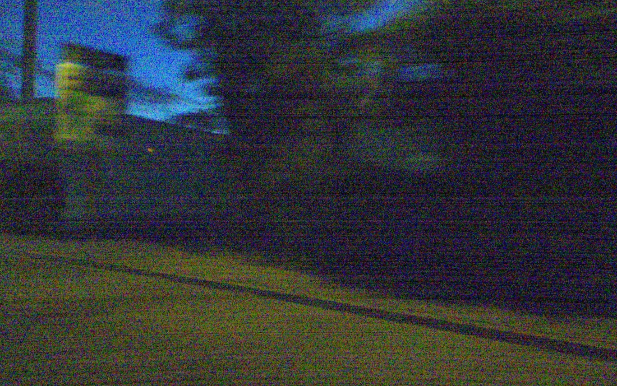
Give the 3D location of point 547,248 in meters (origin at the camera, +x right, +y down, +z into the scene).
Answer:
(3.09, 0.68, 5.68)

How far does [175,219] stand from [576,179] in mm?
18204

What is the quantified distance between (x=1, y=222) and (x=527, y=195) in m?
15.9

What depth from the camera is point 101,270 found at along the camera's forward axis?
8392mm

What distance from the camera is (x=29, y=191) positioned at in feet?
47.2

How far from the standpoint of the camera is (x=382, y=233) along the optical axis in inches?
325

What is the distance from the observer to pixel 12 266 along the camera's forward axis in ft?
29.0

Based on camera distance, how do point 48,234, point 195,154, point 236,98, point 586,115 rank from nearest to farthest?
point 586,115 → point 236,98 → point 48,234 → point 195,154

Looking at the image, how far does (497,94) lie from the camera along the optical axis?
5.50 meters

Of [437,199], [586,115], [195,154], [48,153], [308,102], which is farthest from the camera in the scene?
[195,154]

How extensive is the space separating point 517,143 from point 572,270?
1994 millimetres

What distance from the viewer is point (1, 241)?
1188 centimetres

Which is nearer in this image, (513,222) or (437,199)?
(513,222)

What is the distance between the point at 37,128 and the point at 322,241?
12.9m

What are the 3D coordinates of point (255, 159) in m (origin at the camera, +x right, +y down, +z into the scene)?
(-1.06, -0.67, 9.00)

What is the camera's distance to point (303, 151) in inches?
331

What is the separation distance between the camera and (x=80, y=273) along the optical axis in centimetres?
815

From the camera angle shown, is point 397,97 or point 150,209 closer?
point 397,97

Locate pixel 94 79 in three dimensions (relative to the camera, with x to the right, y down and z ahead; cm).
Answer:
(-639, -326, 1335)

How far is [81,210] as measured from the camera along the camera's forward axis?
16.7 m

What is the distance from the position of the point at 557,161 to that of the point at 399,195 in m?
2.59

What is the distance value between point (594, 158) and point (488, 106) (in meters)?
1.36
